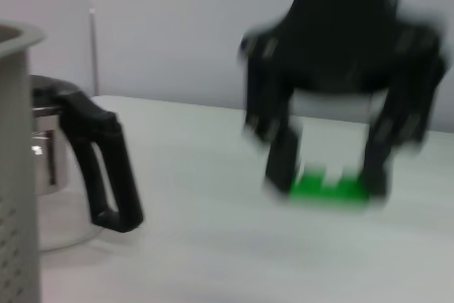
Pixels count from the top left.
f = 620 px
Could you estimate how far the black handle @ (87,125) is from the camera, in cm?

44.1cm

